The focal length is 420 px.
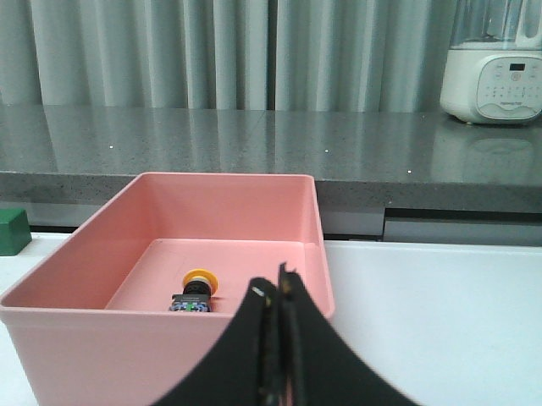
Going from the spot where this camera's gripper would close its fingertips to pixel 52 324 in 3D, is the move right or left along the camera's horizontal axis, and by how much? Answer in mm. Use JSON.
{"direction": "left", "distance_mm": 151}

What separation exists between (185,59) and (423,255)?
2.854ft

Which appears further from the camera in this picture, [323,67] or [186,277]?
[323,67]

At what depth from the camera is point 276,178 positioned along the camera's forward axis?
1.863ft

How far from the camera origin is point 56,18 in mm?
1152

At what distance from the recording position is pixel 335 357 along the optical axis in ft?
0.242

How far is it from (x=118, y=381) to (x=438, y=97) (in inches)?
44.36

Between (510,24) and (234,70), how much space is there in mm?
678

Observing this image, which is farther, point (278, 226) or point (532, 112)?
point (532, 112)

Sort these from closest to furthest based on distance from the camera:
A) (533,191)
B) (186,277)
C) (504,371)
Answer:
(504,371) → (186,277) → (533,191)

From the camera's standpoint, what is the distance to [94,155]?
693 mm

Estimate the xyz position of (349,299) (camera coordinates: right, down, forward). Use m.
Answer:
(0.091, 0.120, 0.472)

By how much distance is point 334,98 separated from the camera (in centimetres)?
118.2

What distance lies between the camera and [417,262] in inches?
21.63

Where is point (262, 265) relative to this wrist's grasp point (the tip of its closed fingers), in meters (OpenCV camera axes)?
(-0.011, 0.061, 0.422)

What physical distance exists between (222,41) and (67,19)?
1.447ft

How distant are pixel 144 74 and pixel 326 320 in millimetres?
1235

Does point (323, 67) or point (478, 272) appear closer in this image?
point (478, 272)

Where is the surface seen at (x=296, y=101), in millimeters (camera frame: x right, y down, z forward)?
(81, -263, 1191)

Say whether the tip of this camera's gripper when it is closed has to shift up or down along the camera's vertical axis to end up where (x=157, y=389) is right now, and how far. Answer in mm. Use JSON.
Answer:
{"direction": "down", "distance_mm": 114}

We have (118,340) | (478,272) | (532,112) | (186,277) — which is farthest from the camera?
(532,112)

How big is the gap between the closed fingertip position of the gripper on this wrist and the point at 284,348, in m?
0.029

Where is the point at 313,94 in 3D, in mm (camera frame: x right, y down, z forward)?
(128, -279, 1176)

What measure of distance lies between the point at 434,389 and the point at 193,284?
9.57 inches

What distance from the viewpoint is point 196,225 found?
1.957 ft

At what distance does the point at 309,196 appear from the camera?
55.7 centimetres

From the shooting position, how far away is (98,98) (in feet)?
4.081
